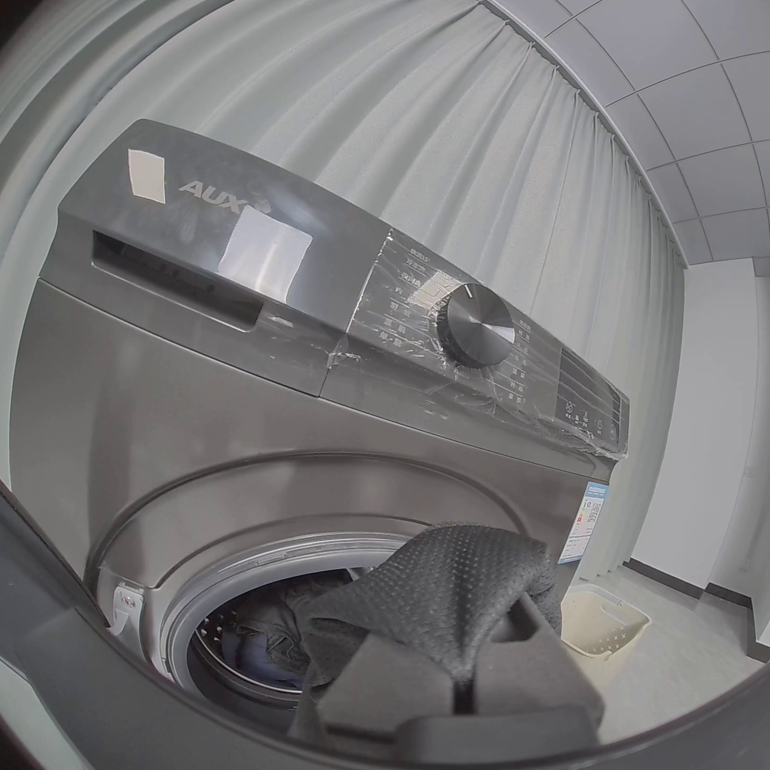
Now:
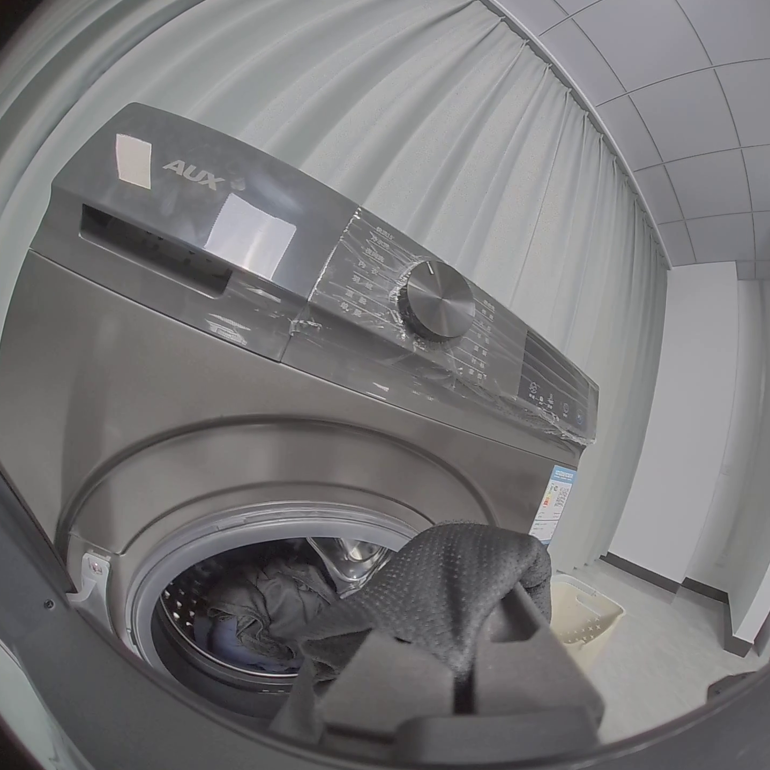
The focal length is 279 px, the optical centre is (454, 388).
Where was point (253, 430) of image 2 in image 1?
[291, 466]
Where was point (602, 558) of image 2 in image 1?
[625, 564]
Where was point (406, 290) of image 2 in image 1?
[445, 315]
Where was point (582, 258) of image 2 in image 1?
[600, 261]
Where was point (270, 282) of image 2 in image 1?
[305, 314]
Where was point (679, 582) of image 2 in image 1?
[703, 588]
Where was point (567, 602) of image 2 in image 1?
[591, 611]
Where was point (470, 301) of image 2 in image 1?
[509, 324]
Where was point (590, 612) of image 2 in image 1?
[616, 621]
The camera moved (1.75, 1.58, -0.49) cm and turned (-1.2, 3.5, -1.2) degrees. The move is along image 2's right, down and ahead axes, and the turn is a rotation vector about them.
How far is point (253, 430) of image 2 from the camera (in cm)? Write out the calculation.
Match in image 1: (291, 466)
Lens distortion: too large to triangulate
Depth by eye ~ 15.2 cm
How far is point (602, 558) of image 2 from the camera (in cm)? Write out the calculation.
Match in image 1: (625, 564)
Lens distortion: too large to triangulate
Depth by eye ~ 191.5 cm
